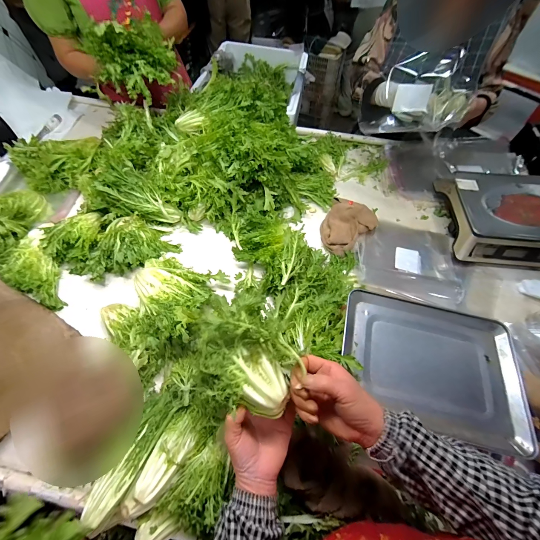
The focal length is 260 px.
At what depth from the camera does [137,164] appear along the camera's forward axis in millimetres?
727

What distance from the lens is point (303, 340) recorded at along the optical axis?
51.9 cm

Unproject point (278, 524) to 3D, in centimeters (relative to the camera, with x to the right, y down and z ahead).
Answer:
(1.2, 33.6, 33.6)

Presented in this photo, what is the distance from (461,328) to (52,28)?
1.426 meters

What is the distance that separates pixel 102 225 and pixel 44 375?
394 mm

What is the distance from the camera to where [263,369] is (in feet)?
1.162

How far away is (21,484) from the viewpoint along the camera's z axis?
451 millimetres

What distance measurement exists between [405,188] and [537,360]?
0.575 m

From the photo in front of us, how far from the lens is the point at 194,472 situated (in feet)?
1.337

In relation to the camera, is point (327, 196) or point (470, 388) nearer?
point (470, 388)

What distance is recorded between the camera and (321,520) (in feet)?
1.397

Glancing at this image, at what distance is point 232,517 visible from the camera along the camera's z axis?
1.055 ft

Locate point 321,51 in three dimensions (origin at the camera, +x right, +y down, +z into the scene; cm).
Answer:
(38.6, -163.2, 190.5)

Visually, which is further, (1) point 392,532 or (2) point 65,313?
(2) point 65,313

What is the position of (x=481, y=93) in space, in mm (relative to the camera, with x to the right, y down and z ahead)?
(668, -560, 808)

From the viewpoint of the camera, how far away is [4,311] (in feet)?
2.000

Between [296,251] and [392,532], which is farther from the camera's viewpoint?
[296,251]

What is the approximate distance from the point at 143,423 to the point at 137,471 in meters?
0.068

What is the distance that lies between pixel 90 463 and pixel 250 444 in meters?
0.325

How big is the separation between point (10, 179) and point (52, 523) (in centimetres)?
96.1

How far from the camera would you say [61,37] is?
32.73 inches

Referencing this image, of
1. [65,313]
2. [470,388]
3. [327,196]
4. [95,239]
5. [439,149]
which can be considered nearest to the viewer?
[470,388]

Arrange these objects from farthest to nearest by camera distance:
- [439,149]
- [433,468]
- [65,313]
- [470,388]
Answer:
1. [439,149]
2. [65,313]
3. [470,388]
4. [433,468]
